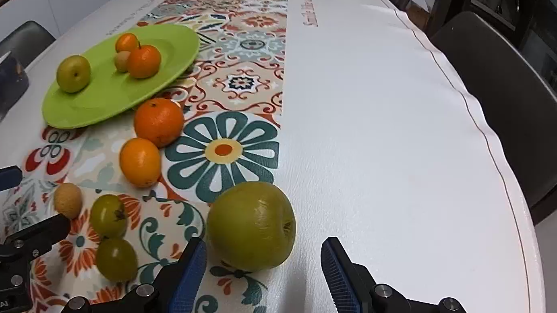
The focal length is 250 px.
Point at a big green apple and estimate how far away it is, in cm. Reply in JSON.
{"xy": [250, 220], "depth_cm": 11.2}
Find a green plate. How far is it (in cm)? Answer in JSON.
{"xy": [111, 91], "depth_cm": 23.4}
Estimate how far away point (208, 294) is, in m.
0.134
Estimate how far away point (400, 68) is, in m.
0.283
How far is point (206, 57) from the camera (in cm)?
27.5
